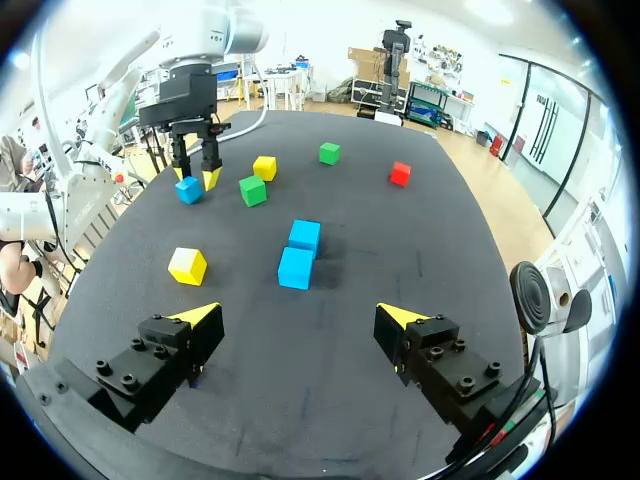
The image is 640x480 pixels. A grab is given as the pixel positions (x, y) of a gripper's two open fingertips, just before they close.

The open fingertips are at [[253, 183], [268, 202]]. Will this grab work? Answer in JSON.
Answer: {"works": true}

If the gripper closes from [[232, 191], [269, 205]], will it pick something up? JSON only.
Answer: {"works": true}

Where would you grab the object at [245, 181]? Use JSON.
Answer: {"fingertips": [[236, 201], [269, 189]]}

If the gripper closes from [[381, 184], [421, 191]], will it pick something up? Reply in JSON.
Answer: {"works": false, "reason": "misses"}

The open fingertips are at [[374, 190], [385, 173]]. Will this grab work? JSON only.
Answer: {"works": false, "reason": "finger_hits_object"}

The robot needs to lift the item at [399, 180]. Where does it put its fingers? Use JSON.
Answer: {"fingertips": [[385, 173], [411, 182]]}

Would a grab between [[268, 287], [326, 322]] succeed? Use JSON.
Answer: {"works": false, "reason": "slips"}

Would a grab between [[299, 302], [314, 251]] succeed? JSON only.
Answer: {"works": true}

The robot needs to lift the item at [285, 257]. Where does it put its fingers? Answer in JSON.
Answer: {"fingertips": [[272, 269], [321, 277]]}

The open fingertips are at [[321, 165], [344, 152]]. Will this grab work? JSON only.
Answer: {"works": true}

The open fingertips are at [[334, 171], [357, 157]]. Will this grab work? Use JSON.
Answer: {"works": false, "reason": "misses"}

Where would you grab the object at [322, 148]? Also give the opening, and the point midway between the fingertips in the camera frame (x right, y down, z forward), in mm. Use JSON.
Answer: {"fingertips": [[317, 153], [342, 161]], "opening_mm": 53, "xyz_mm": [45, -143, 384]}

